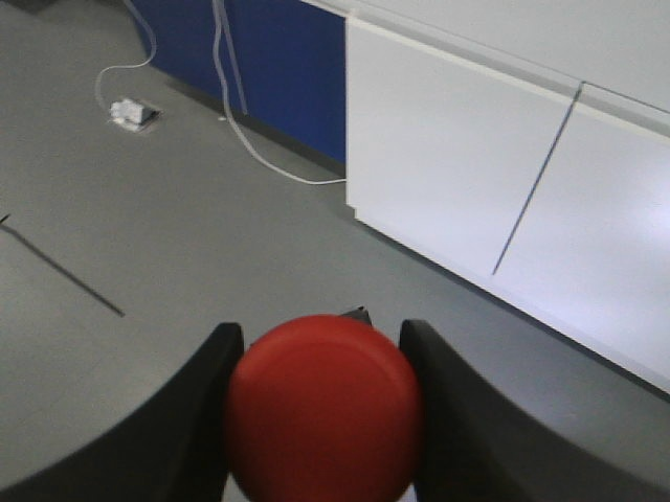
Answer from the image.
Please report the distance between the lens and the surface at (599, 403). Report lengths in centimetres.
110.7 cm or so.
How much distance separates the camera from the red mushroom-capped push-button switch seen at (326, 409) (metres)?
Roughly 0.093 m.
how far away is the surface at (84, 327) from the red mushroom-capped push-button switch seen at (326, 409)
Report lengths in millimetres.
Roughly 1281 mm in a straight line.
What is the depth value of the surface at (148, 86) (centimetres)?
I'd estimate 172.5 cm.
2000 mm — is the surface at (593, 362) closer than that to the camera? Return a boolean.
True
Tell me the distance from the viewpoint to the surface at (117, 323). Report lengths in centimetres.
The camera is 123.3 cm from the surface at (117, 323).
